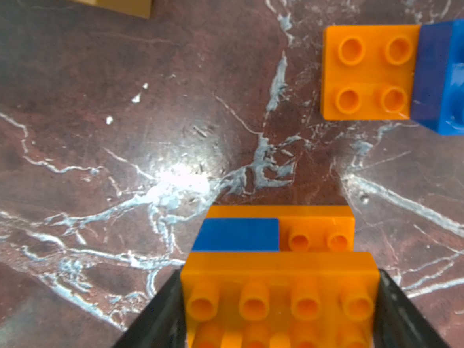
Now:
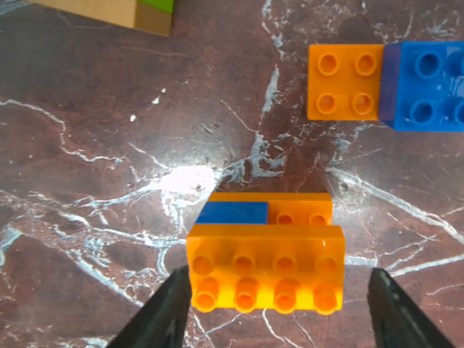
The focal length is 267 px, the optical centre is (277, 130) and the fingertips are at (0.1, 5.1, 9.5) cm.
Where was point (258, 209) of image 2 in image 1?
[267, 231]
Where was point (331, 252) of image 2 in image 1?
[363, 290]
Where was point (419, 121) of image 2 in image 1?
out of view
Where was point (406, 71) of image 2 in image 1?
[458, 59]
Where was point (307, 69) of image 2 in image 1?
[322, 58]
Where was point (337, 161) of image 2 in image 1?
[356, 167]
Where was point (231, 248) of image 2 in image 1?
[238, 283]
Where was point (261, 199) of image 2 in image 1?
[269, 216]
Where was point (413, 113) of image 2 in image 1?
out of view
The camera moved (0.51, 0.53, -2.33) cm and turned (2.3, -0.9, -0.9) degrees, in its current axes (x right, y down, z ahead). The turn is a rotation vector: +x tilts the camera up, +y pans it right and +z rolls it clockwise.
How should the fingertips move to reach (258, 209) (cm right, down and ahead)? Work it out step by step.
In image 1: (267, 231)
Lens distortion: small
With the camera's turn undone = (267, 231) rotated by (-2.3, 0.9, 0.9) degrees = (269, 243)
Disparity in y = 243 - 209 = 34 px
Pixels from centre = 243 - 130 = 113 px
Depth = (focal length * move down - pixels from centre * move ahead) / disparity = (267 * 0.53 - 113 * (-2.33)) / 34 = (141.51 - (-263.29)) / 34 = 404.8 / 34 = 11.9 cm
Right of the camera ~ -0.9 cm
Down from the camera ~ 3.3 cm
Offset = (right, down, depth) - fingertips = (-0.9, 3.3, 11.9) - (0.1, 5.1, 9.5) = (-1.0, -1.8, 2.4) cm
Between the fingers? no
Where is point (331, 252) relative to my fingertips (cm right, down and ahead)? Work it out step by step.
In image 1: (363, 290)
Lens distortion: small
With the camera's turn undone = (363, 290) rotated by (-2.3, 0.9, 0.9) degrees = (367, 307)
Disparity in y = 307 - 252 = 55 px
Pixels from centre = 307 - 130 = 177 px
Depth = (focal length * move down - pixels from centre * move ahead) / disparity = (267 * 0.53 - 177 * (-2.33)) / 55 = (141.51 - (-412.41)) / 55 = 553.92 / 55 = 10.1 cm
Right of the camera ~ 2.1 cm
Down from the camera ~ 4.3 cm
Offset = (right, down, depth) - fingertips = (2.1, 4.3, 10.1) - (0.1, 5.1, 9.5) = (2.0, -0.8, 0.6) cm
Between the fingers? maybe
